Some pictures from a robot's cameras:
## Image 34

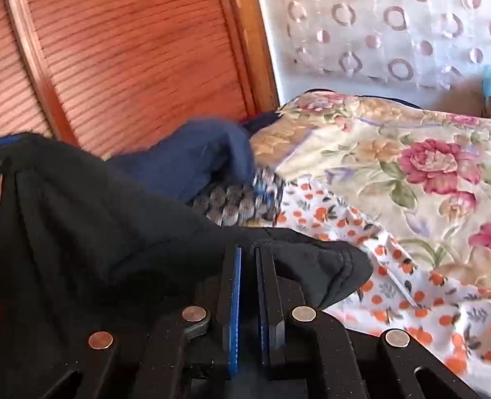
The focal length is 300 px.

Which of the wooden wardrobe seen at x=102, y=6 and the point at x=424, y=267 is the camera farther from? The wooden wardrobe seen at x=102, y=6
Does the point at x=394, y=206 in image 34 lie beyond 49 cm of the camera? Yes
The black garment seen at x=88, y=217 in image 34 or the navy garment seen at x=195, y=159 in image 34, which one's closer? The black garment
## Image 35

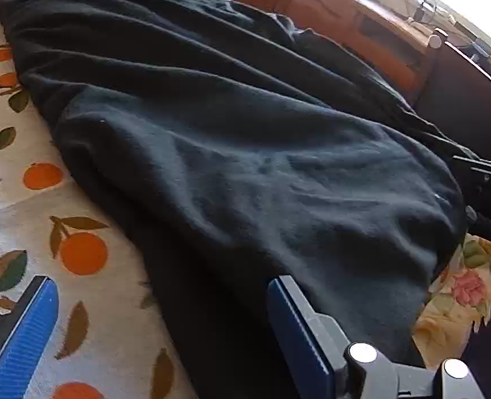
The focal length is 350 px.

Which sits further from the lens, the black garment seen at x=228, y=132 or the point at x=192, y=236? The black garment seen at x=228, y=132
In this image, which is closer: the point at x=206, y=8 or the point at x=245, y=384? The point at x=245, y=384
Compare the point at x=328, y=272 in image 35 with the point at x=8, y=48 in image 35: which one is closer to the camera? The point at x=328, y=272 in image 35
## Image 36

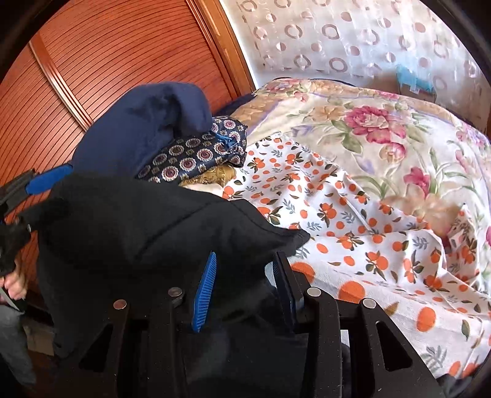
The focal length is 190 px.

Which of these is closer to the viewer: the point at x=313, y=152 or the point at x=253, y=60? The point at x=313, y=152
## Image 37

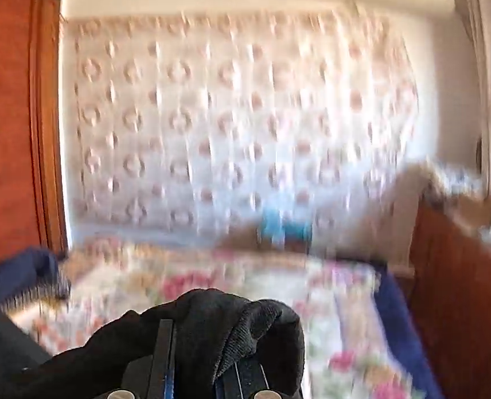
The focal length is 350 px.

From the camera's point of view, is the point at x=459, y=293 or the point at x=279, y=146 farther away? The point at x=279, y=146
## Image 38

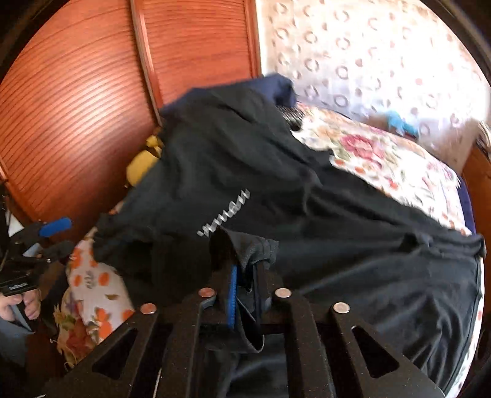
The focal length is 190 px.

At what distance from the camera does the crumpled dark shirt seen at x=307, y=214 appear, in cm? 25.7 cm
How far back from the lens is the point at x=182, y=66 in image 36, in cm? 62.7 cm
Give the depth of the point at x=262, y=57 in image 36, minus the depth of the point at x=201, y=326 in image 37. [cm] 126.5 cm
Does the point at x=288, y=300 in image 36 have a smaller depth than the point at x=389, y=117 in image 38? Yes
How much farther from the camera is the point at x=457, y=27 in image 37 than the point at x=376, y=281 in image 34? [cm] 116.0 cm
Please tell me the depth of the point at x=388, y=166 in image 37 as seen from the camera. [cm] 210.2 cm
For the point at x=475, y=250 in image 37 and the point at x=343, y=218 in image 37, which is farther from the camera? The point at x=343, y=218 in image 37
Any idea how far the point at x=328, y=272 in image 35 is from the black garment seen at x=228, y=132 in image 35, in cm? 9.4 cm
